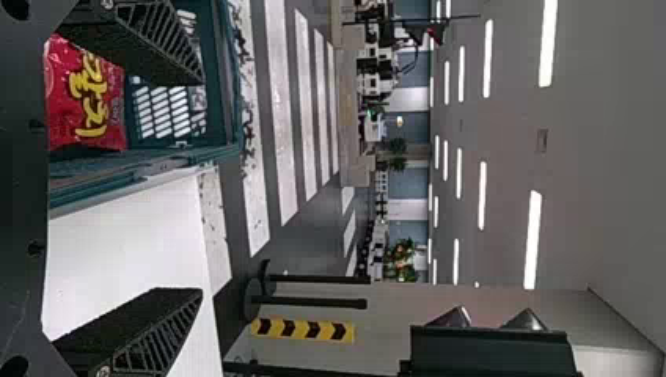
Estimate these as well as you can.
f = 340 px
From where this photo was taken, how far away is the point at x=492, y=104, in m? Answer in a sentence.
The z-distance from the camera to the point at x=492, y=104 is 5.53 metres.

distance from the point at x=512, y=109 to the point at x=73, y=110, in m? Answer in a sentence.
The distance from the point at x=512, y=109 to the point at x=73, y=110 is 5.11 metres.

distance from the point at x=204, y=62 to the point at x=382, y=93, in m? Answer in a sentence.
The estimated distance from the point at x=382, y=93 to the point at x=204, y=62 is 9.69 metres.

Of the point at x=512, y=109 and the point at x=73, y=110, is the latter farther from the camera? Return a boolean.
false

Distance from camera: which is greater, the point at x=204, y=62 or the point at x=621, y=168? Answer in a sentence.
Of the two, the point at x=204, y=62 and the point at x=621, y=168, the farther is the point at x=621, y=168.

